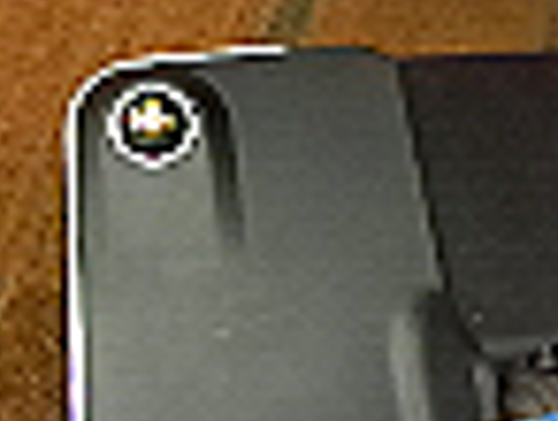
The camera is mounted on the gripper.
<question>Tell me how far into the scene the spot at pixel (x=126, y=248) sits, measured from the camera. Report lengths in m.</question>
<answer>About 0.428 m from the camera.</answer>
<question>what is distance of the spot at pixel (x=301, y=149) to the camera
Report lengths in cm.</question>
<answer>That's 45.1 cm.</answer>
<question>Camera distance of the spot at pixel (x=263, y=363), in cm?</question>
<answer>Approximately 41.1 cm.</answer>
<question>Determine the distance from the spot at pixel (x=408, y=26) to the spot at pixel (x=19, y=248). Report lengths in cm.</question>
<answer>About 48.3 cm.</answer>
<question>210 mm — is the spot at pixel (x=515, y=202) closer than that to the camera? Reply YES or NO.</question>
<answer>NO</answer>
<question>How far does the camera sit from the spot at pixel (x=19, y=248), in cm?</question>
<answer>About 70.1 cm.</answer>
